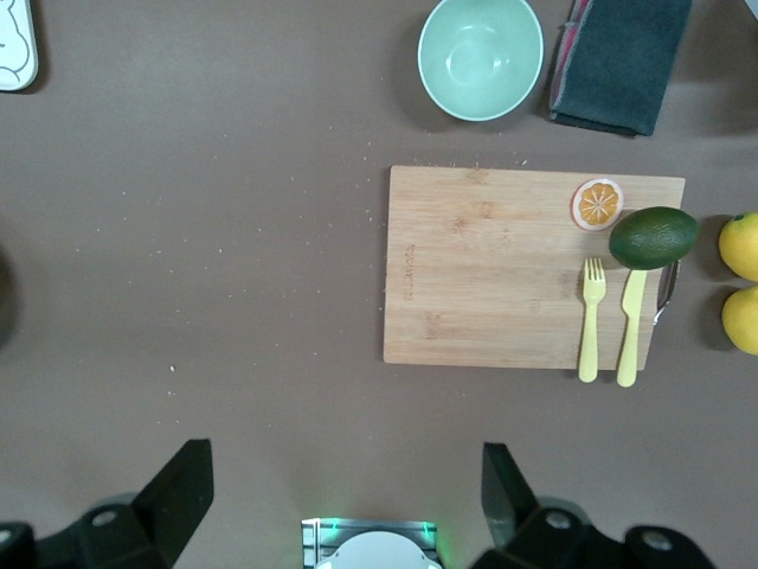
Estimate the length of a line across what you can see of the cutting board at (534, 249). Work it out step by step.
True span ≈ 23.4 cm
Edges: (530, 367), (537, 172)
Apparent span = sqrt((537 - 530)^2 + (367 - 172)^2) = 195 px
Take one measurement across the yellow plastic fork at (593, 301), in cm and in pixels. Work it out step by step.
True span ≈ 15.3 cm
Edges: (589, 381), (596, 259)
Apparent span = sqrt((596 - 589)^2 + (381 - 259)^2) = 122 px
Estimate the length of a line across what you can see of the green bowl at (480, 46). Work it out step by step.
True span ≈ 11.9 cm
Edges: (418, 60), (541, 60)
Apparent span = 541 - 418 = 123 px
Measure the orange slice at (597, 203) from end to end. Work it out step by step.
True span ≈ 5.5 cm
Edges: (597, 179), (597, 229)
Apparent span = 229 - 179 = 50 px
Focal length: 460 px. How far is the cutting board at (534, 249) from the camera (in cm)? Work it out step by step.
Distance from the camera = focal length * true span / apparent span = 460 * 23.4 / 195 = 55.2 cm
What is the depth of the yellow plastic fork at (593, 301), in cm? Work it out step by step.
Distance from the camera = focal length * true span / apparent span = 460 * 15.3 / 122 = 57.7 cm
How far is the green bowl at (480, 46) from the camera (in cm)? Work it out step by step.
Distance from the camera = focal length * true span / apparent span = 460 * 11.9 / 123 = 44.5 cm
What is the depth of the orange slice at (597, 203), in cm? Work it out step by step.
Distance from the camera = focal length * true span / apparent span = 460 * 5.5 / 50 = 50.6 cm
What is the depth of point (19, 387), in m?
0.60
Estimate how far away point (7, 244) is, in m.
0.55
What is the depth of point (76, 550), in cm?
9.6
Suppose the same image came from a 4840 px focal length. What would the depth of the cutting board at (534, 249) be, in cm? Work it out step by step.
Distance from the camera = focal length * true span / apparent span = 4840 * 23.4 / 195 = 580.8 cm
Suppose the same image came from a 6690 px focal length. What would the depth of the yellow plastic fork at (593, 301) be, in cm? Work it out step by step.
Distance from the camera = focal length * true span / apparent span = 6690 * 15.3 / 122 = 839.0 cm
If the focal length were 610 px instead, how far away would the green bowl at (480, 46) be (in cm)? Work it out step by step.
Distance from the camera = focal length * true span / apparent span = 610 * 11.9 / 123 = 59.0 cm
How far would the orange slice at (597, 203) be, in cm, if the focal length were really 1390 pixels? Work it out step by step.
Distance from the camera = focal length * true span / apparent span = 1390 * 5.5 / 50 = 152.9 cm
